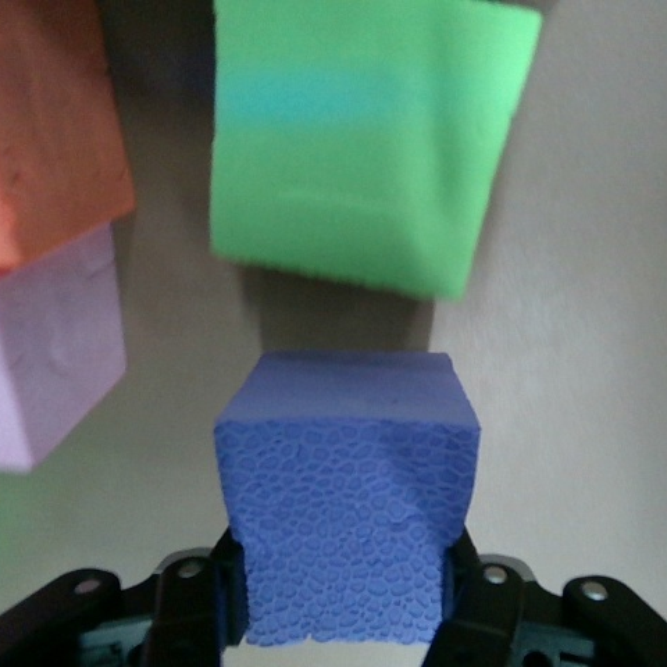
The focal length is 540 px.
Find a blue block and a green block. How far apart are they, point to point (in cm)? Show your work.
Blue block: pixel (346, 450), depth ~ 11.6 cm
Green block: pixel (364, 111), depth ~ 10.4 cm
Gap in the image plane ~ 6.8 cm
Depth gap = 11.6 - 10.4 = 1.2 cm
Distance = sqrt(gap in the image plane**2 + depth gap**2) = sqrt(6.8**2 + 1.2**2) = 6.9 cm
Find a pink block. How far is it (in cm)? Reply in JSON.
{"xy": [31, 353], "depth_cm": 15.1}
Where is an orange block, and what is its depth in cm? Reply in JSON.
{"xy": [35, 174], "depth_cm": 12.9}
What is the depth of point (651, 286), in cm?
18.0
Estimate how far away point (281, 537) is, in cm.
12.3
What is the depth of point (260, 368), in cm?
14.5
